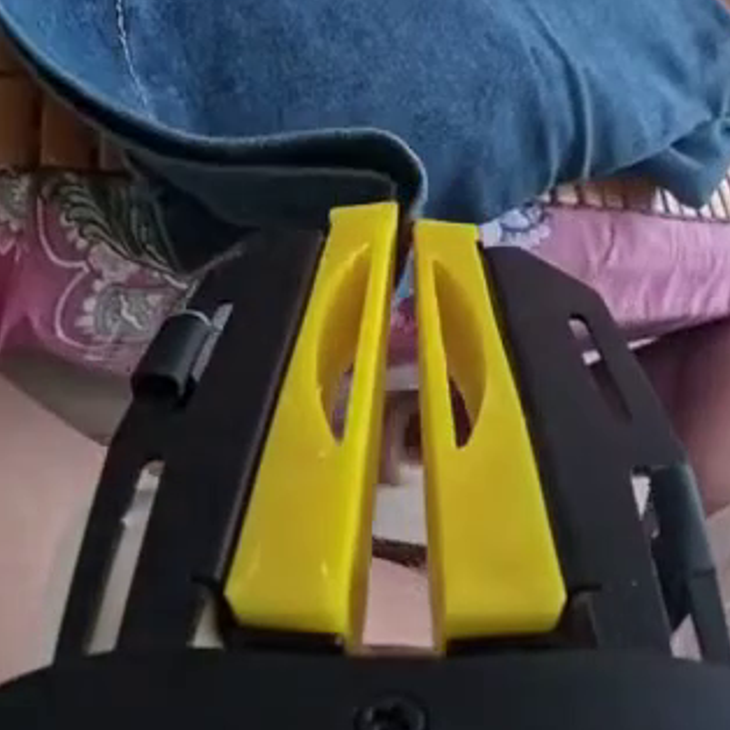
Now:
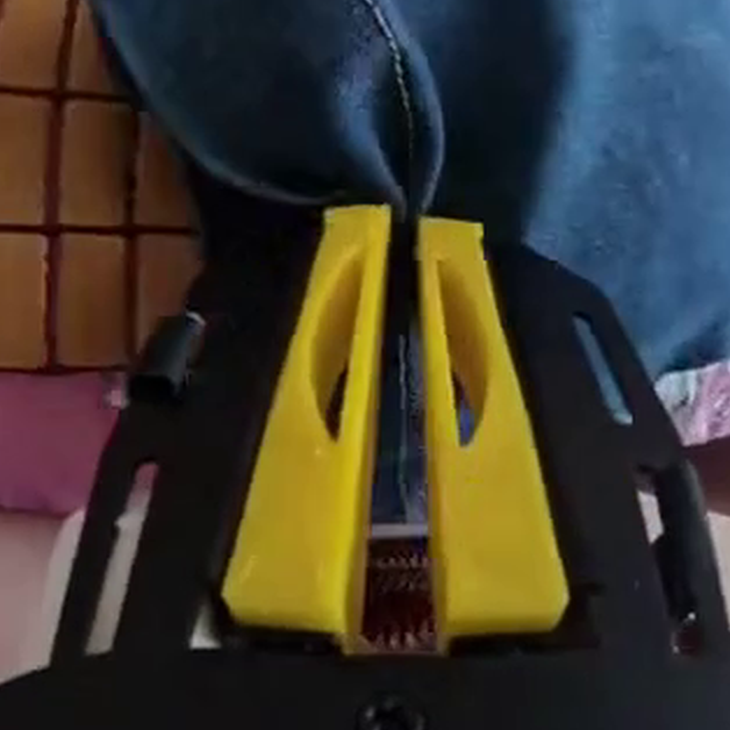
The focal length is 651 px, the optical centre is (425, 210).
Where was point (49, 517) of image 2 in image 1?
out of view
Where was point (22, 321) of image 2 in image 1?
out of view
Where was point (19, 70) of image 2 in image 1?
out of view
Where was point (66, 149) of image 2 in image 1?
out of view
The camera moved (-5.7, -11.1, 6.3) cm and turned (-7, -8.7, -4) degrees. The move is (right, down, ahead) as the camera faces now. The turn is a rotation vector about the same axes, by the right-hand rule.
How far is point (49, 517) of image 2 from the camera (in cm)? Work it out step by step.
Match in image 1: out of view, so can't triangulate
Depth by eye ≈ 19.7 cm
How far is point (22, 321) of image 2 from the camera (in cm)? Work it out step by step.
Match in image 1: out of view, so can't triangulate
Depth by eye ≈ 18.2 cm
